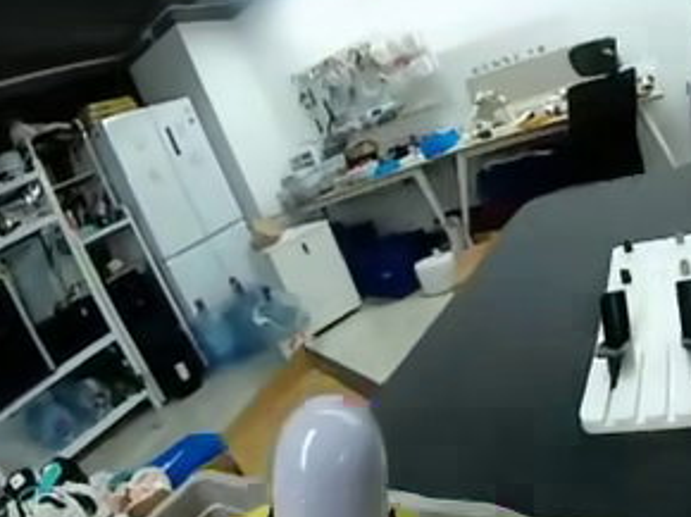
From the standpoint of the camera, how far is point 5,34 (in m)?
2.749

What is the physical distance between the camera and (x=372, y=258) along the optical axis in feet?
10.643

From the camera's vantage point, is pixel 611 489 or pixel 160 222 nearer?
pixel 611 489

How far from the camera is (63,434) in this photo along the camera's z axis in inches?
100.53

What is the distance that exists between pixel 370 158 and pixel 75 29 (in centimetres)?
258.9

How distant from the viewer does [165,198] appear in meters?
3.299

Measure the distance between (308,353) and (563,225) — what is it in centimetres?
41.8

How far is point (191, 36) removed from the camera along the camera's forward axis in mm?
3648

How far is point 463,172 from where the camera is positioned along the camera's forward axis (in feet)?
9.655

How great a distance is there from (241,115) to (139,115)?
2.856 feet

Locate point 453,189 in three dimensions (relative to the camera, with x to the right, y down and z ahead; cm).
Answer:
(72.4, -47.3, 331.5)

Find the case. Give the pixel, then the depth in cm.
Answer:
(330, 503), 8.2 cm

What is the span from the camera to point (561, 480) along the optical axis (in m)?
0.244

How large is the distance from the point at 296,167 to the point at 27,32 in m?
2.418

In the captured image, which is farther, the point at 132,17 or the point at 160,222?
the point at 132,17

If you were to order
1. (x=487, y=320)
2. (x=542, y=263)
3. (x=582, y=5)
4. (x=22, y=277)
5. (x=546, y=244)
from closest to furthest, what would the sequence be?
1. (x=487, y=320)
2. (x=542, y=263)
3. (x=546, y=244)
4. (x=582, y=5)
5. (x=22, y=277)

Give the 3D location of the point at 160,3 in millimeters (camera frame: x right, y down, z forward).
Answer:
(-1489, -2147, 3578)

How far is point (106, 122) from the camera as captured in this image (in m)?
3.055
